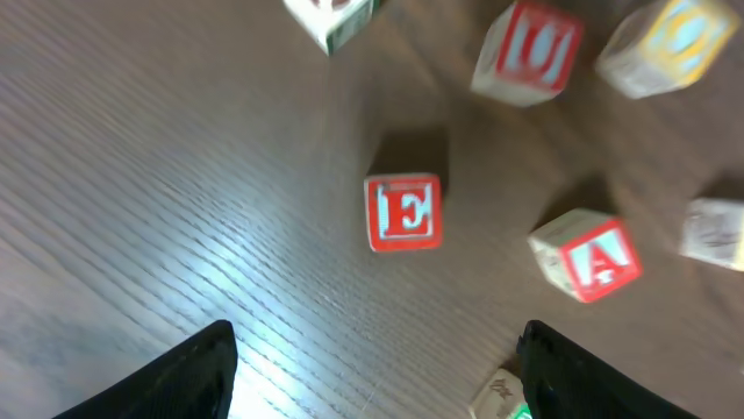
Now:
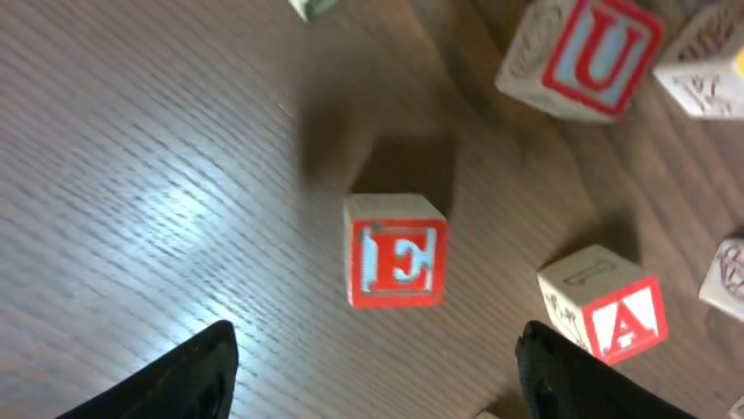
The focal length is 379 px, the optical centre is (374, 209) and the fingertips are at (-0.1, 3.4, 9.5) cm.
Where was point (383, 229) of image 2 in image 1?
[391, 187]
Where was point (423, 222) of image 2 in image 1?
[422, 180]
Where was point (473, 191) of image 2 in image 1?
[465, 171]
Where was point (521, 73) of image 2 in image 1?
[483, 72]
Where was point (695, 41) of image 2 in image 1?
[620, 38]
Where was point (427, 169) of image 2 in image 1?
[427, 157]
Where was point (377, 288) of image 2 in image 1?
[390, 234]
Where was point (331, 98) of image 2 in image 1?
[348, 107]
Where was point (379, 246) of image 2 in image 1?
[389, 200]
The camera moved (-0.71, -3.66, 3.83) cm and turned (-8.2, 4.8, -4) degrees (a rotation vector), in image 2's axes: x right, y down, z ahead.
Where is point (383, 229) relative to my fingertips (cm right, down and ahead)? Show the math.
In image 1: (391, 187)
Lens distortion: small
Corrected for the turn = (391, 187) rotated by (8.2, -4.8, 4) degrees = (363, 132)
Shift in y = 132 - 229 = -97 px
Pixels from centre = 132 - 209 = -77 px
Depth = (focal length × move down - pixels from centre × move ahead) / shift = (379 × (-3.66) - (-77) × 3.83) / (-97) = (-1387.14 - (-294.91)) / (-97) = -1092.23 / (-97) = 11.3 cm
Right of the camera = (x - centre x) × depth / focal length = (383 - 374) × 11.3 / 379 = 0.3 cm
Down from the camera = (y - centre y) × depth / focal length = (229 - 209) × 11.3 / 379 = 0.6 cm
Offset = (right, down, depth) - fingertips = (0.3, 0.6, 11.3) - (-0.1, 3.4, 9.5) = (0.4, -2.8, 1.8) cm
Would the fingertips close on that exact spot? no
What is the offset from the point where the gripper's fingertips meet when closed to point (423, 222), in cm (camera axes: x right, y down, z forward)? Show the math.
In image 1: (422, 180)
Lens distortion: small
Corrected for the turn = (422, 180) rotated by (8.2, -4.8, 4) degrees = (394, 127)
Shift in y = 127 - 222 = -95 px
Pixels from centre = 127 - 209 = -82 px
Depth = (focal length × move down - pixels from centre × move ahead) / shift = (379 × (-3.66) - (-82) × 3.83) / (-95) = (-1387.14 - (-314.06)) / (-95) = -1073.08 / (-95) = 11.3 cm
Right of the camera = (x - centre x) × depth / focal length = (423 - 374) × 11.3 / 379 = 1.5 cm
Down from the camera = (y - centre y) × depth / focal length = (222 - 209) × 11.3 / 379 = 0.4 cm
Offset = (right, down, depth) - fingertips = (1.5, 0.4, 11.3) - (-0.1, 3.4, 9.5) = (1.6, -3.0, 1.8) cm
Would the fingertips close on that exact spot? no
